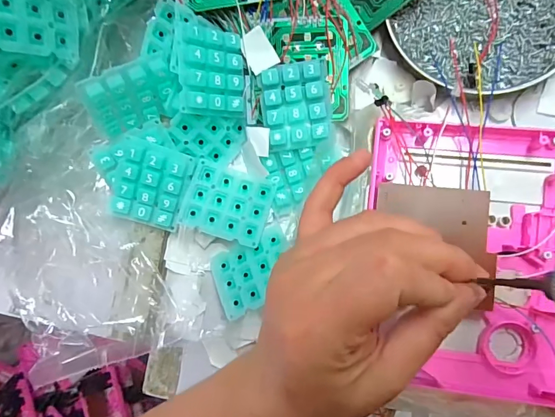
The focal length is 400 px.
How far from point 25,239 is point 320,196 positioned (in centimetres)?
23.1

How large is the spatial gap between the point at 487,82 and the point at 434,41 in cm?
4.8

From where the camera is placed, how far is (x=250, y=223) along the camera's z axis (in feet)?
0.953

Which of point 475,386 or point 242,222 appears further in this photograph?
point 242,222

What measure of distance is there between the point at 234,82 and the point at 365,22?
0.101m

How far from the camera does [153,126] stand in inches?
11.27

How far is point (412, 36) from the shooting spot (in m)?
0.286

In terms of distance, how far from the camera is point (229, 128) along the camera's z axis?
0.302 meters

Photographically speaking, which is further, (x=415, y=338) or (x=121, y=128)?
(x=121, y=128)

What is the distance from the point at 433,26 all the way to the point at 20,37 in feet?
0.867

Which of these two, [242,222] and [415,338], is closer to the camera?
[415,338]

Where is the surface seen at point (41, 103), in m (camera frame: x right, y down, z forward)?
(-0.154, -0.068, 0.274)

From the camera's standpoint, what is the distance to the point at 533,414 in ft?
0.764

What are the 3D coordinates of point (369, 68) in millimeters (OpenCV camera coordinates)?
(68, -102, 295)

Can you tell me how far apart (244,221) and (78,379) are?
799mm

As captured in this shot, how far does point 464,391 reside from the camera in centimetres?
23.3

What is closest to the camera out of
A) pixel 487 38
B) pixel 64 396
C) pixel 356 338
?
pixel 356 338

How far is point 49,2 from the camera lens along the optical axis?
9.77 inches

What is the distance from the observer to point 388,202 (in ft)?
0.821

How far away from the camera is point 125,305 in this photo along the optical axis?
0.307 m

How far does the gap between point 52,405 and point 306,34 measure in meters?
0.924

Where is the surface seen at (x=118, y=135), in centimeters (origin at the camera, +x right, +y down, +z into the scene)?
(-11.1, -5.1, 29.0)

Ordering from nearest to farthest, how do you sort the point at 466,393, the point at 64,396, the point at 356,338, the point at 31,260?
the point at 356,338, the point at 466,393, the point at 31,260, the point at 64,396
